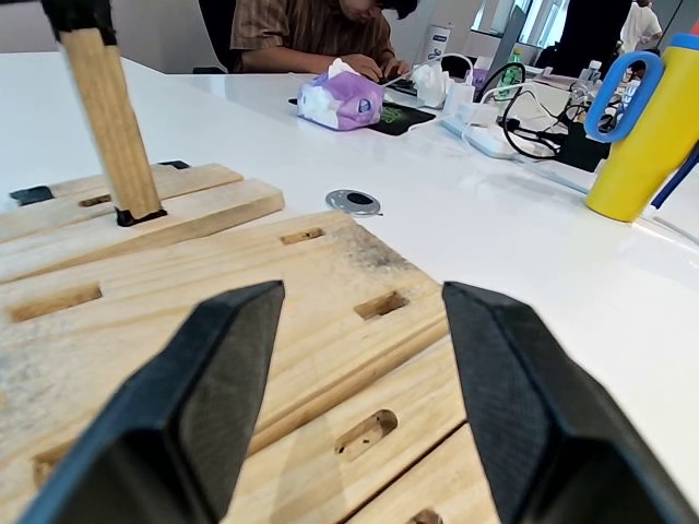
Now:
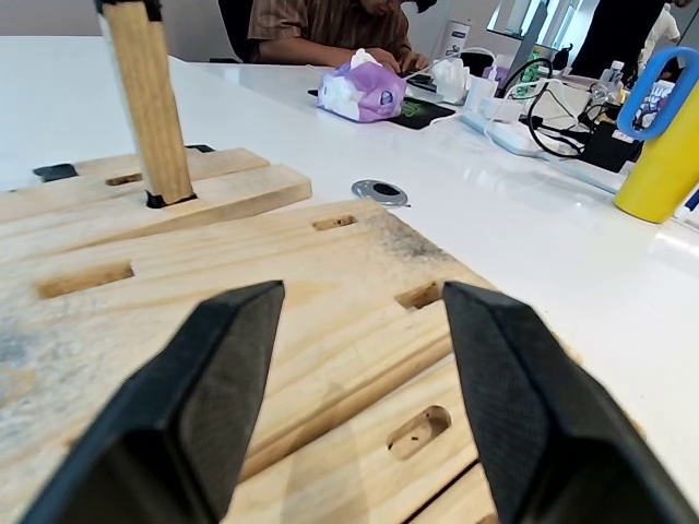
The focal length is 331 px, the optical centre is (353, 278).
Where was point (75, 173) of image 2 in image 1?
[51, 195]
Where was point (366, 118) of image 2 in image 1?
[345, 126]
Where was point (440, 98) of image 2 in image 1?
[421, 103]
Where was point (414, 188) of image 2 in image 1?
[389, 196]
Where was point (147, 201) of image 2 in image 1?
[117, 219]
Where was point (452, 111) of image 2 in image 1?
[432, 116]
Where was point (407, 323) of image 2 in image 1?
[364, 333]
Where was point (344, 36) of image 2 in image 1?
[326, 43]
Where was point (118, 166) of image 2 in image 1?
[93, 187]
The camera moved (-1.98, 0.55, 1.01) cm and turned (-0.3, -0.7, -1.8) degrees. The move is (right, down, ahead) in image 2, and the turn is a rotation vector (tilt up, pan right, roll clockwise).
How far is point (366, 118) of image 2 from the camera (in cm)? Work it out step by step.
In image 1: (345, 126)
Lens distortion: small
With the camera's turn undone = (345, 126) rotated by (0.3, 0.7, 1.8) degrees = (354, 124)
Shift in x = 354 - 366 = -12 px
Pixels from centre = 354 - 353 = 1 px
Depth = (focal length * move right - pixels from centre * move ahead) / shift = (331 * (-1.98) - 1 * 1.01) / (-12) = (-655.38 - 1.01) / (-12) = -656.39 / (-12) = 54.7 cm
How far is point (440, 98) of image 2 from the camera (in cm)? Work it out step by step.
In image 1: (421, 103)
Lens distortion: small
With the camera's turn undone = (421, 103) rotated by (0.3, 0.7, 1.8) degrees = (431, 103)
Shift in x = 431 - 440 = -9 px, too small to triangulate
Depth ~ 85.8 cm
